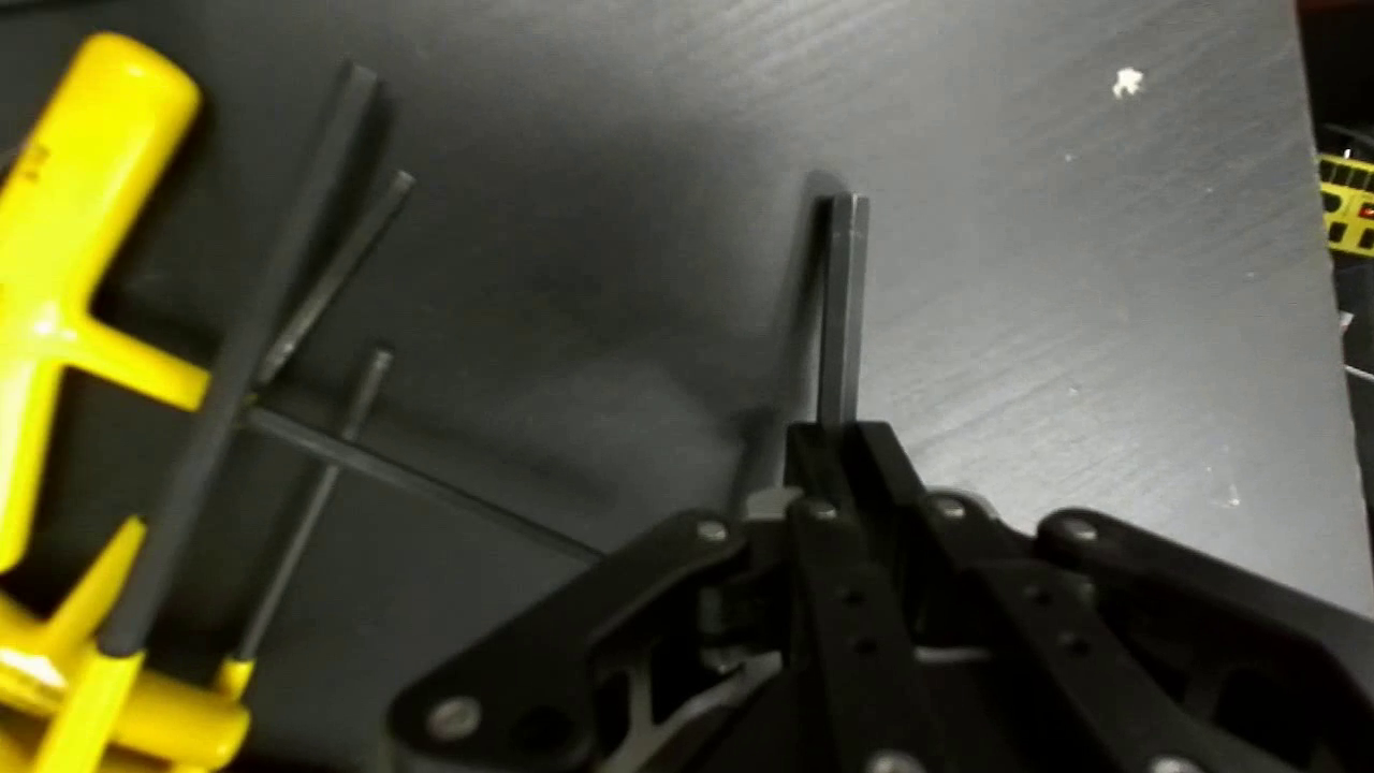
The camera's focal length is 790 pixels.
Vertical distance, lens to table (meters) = 0.170
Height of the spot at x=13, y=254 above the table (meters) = 0.022
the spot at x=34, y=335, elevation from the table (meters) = 0.023
